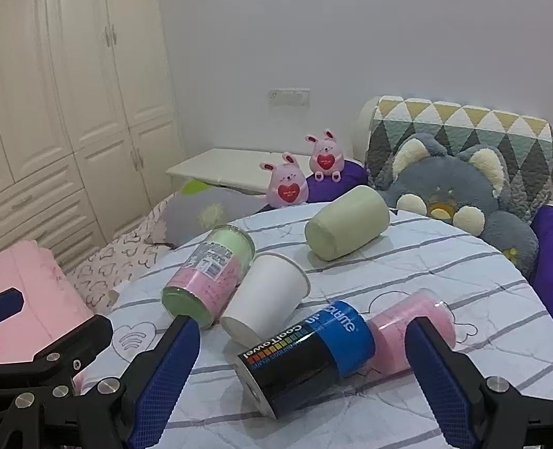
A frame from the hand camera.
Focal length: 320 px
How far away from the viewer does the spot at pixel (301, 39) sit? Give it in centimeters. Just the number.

127.7

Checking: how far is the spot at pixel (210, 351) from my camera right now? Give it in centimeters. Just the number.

32.0

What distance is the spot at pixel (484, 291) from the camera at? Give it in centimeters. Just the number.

32.3

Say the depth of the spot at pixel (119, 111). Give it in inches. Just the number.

67.8

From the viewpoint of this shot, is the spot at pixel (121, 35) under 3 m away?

yes

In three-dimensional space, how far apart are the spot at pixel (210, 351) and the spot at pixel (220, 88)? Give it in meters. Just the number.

1.697

